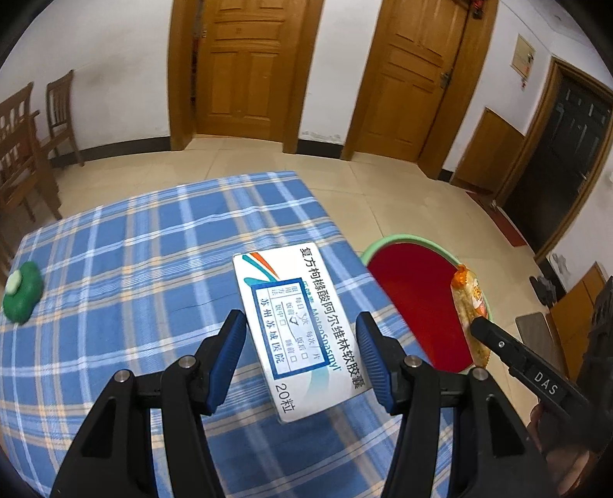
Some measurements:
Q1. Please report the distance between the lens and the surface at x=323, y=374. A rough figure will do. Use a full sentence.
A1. In camera coordinates, the surface at x=323, y=374 has a depth of 0.1 m.

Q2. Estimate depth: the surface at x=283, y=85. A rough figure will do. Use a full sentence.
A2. From where the picture was taken, the surface at x=283, y=85 is about 1.5 m away.

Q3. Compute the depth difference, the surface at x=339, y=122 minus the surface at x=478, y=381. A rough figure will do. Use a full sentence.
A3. The depth of the surface at x=339, y=122 minus the depth of the surface at x=478, y=381 comes out to 1.5 m.

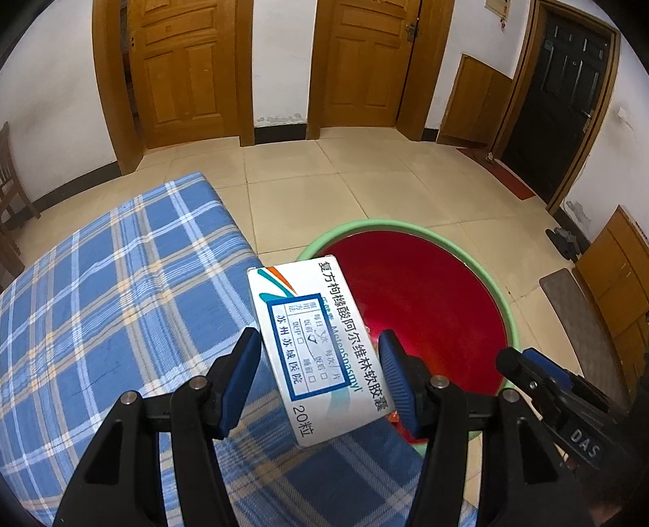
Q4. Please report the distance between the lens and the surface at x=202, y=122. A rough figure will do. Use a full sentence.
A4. In camera coordinates, the surface at x=202, y=122 has a depth of 1.5 m.

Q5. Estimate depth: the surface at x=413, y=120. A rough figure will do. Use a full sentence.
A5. From where the picture was taken, the surface at x=413, y=120 is about 1.8 m away.

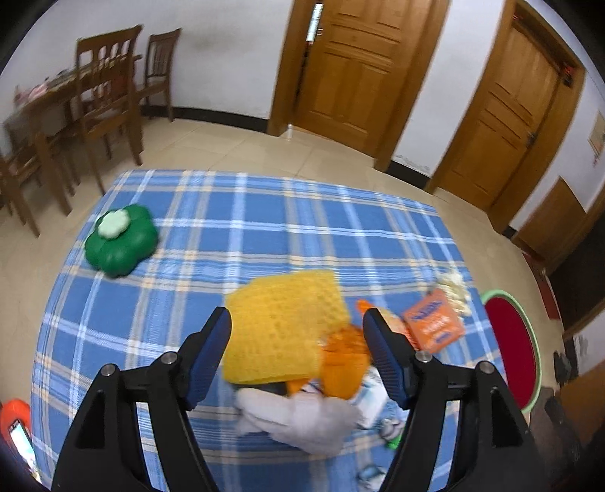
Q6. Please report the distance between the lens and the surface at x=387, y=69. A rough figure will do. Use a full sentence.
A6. In camera coordinates, the surface at x=387, y=69 has a depth of 1.2 m.

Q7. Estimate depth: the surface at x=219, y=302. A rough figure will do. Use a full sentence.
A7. From where the picture was taken, the surface at x=219, y=302 is about 0.2 m away.

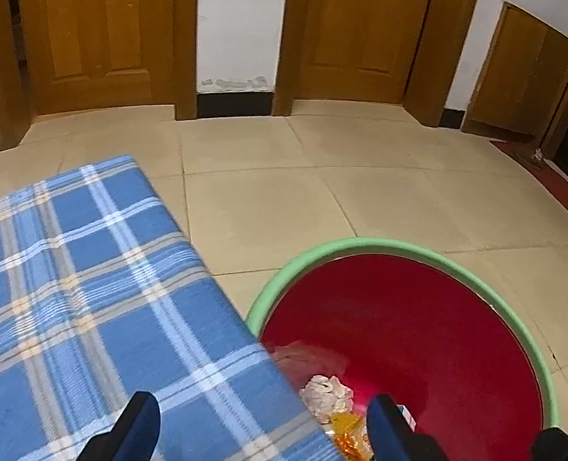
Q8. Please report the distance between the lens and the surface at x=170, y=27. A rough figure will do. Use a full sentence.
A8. In camera coordinates, the surface at x=170, y=27 has a depth of 1.5 m.

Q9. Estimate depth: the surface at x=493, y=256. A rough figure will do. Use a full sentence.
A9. From where the picture was taken, the surface at x=493, y=256 is about 1.2 m away.

